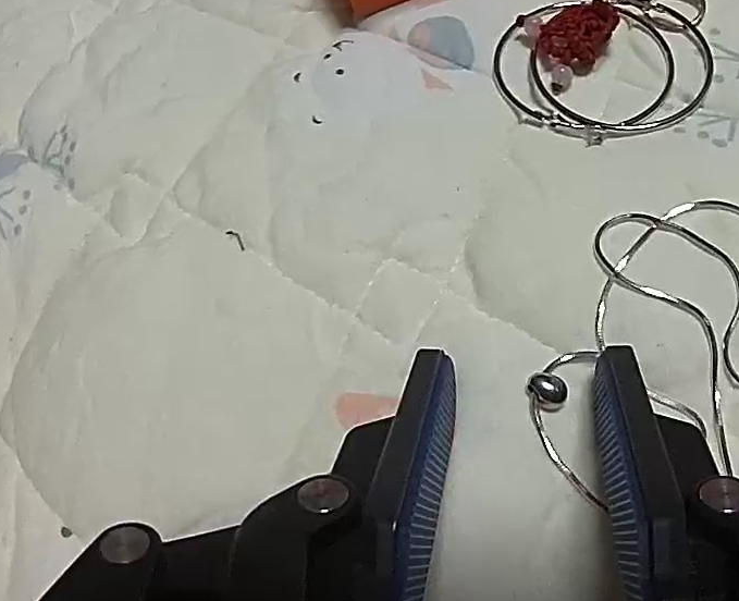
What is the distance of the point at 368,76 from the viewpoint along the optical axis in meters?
0.17

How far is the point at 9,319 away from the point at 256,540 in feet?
0.39

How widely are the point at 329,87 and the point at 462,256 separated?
6.5 centimetres

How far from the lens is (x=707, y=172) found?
0.450 feet

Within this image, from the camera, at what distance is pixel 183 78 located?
0.19m

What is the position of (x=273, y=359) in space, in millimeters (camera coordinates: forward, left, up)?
(141, 20, -13)

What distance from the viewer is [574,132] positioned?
0.497 feet

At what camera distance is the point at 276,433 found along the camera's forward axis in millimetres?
134

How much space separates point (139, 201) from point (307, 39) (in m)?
0.07

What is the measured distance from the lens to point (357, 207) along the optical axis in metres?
0.15

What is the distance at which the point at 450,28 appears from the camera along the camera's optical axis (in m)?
0.18

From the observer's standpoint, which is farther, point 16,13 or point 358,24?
point 16,13

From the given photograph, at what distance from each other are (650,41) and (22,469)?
7.69 inches

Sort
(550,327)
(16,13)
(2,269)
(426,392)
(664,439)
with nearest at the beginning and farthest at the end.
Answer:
1. (664,439)
2. (426,392)
3. (550,327)
4. (2,269)
5. (16,13)

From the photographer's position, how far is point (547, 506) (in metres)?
0.12

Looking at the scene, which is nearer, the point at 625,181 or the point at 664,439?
the point at 664,439

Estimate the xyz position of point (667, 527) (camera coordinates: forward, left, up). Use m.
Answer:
(0.070, -0.033, -0.028)

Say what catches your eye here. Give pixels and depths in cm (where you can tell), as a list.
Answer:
- quilt (200, 286): 15.3 cm
- red knot charm (579, 32): 15.8 cm
- silver chain necklace (701, 297)
